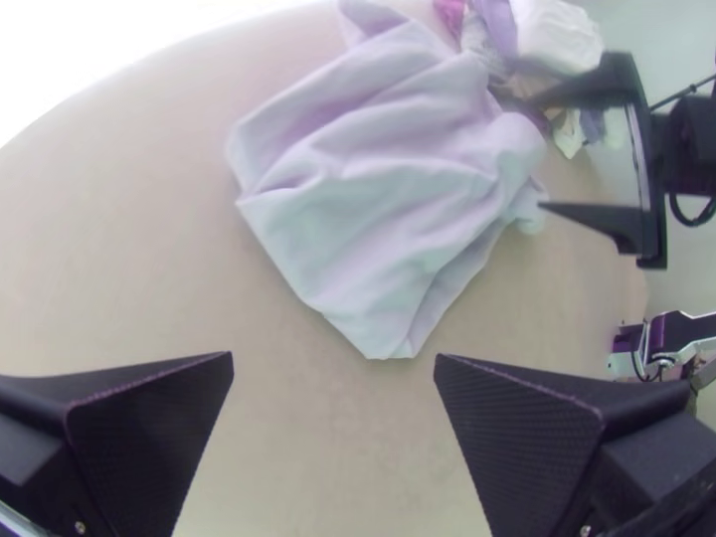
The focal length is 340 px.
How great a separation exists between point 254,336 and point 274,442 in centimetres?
7.6

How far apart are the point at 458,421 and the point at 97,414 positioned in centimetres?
9.4

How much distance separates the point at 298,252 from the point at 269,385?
0.305 ft

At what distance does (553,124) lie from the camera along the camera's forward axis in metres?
0.42

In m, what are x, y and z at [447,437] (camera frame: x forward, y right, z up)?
(0.270, 0.081, -0.148)

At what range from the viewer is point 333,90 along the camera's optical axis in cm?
22.3

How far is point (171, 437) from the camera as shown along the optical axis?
0.215 feet

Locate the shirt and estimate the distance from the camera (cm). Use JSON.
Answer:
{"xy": [376, 189], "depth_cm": 22.4}

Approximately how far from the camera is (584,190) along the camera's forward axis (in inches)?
18.79

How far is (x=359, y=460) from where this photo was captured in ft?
0.77

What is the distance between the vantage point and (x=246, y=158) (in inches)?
8.25

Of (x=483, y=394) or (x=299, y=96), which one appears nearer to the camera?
(x=483, y=394)

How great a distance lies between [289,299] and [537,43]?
0.42m

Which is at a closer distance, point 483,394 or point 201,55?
point 483,394

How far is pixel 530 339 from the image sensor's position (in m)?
0.34

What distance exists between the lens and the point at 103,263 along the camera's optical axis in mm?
185

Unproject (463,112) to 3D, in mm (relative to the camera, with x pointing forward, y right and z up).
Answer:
(279, 98, 141)

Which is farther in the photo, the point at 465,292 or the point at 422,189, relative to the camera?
the point at 465,292
